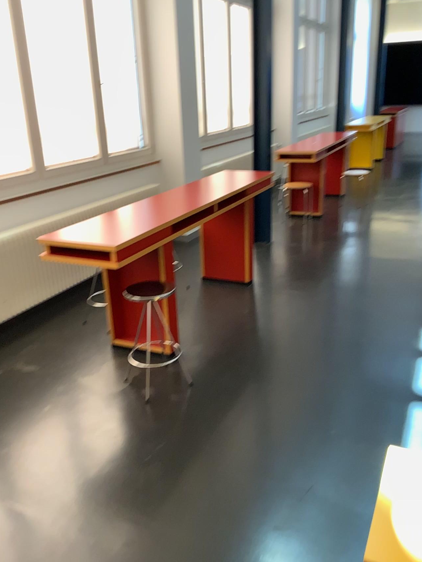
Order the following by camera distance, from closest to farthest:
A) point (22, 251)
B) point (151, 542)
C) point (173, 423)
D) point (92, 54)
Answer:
1. point (151, 542)
2. point (173, 423)
3. point (22, 251)
4. point (92, 54)

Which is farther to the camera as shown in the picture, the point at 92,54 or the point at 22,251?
the point at 92,54

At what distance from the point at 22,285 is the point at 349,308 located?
8.01 ft

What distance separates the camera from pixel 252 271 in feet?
15.7

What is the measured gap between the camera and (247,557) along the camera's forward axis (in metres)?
1.88

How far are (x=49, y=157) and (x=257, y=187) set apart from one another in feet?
5.94

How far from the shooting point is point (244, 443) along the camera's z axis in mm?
2493

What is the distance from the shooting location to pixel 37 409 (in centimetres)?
282

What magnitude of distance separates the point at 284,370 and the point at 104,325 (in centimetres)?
141

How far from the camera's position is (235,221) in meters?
4.41

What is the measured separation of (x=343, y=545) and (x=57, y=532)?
1082mm

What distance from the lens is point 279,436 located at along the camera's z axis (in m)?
2.54

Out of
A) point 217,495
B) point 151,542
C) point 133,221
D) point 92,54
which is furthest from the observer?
point 92,54

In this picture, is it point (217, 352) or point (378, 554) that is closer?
point (378, 554)

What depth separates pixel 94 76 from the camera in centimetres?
469

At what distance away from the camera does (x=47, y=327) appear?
3.78 meters

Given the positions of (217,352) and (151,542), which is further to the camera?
(217,352)

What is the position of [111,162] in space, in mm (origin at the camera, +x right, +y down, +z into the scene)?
(-939, -1121, 4963)

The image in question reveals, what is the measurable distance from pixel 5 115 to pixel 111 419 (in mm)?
2528

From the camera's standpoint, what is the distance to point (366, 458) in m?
2.37

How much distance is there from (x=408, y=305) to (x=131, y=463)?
2519 mm

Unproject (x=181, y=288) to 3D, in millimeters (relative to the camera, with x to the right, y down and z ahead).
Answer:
(-257, 63, 4471)

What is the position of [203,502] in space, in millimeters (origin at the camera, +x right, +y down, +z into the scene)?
(-32, 908, 2144)
